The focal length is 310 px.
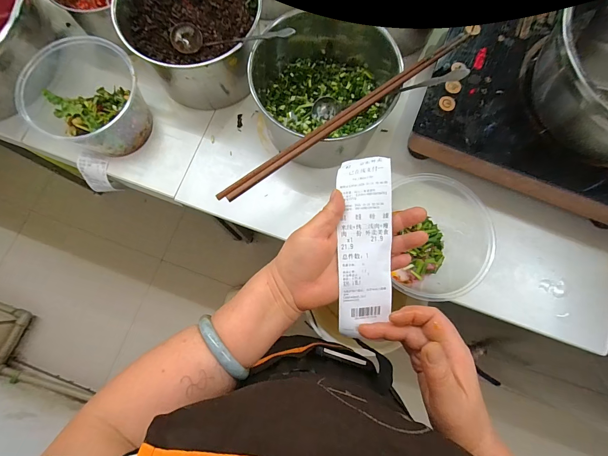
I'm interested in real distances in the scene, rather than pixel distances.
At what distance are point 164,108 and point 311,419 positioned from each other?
57.1 cm

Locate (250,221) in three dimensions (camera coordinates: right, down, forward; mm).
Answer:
(-94, -11, 536)

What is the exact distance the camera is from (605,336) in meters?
0.493

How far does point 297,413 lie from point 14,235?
171.9 cm

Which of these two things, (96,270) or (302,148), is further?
(96,270)

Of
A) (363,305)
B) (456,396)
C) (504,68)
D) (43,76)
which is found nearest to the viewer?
(456,396)

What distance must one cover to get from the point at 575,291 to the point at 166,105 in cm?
77.6

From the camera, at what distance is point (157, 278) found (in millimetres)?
1301

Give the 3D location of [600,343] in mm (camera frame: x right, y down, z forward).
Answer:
(472, 183, 491)

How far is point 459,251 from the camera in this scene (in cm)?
51.1

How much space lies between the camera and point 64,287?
4.388 ft

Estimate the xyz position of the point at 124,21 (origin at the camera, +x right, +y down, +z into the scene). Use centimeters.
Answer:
(-27.6, -31.8, 47.6)

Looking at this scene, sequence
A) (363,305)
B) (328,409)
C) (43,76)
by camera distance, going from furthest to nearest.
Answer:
(43,76) > (363,305) > (328,409)

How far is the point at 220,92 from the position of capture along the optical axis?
21.67 inches

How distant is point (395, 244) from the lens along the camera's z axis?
1.021 ft

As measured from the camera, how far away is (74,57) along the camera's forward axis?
1.928ft

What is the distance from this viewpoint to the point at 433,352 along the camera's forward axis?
0.794ft

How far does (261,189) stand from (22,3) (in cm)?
44.4

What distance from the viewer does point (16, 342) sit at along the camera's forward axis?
115.4cm

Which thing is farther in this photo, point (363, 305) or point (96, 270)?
point (96, 270)

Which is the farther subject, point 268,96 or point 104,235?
point 104,235

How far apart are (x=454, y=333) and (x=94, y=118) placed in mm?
600

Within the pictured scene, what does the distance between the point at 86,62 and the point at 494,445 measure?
2.797ft
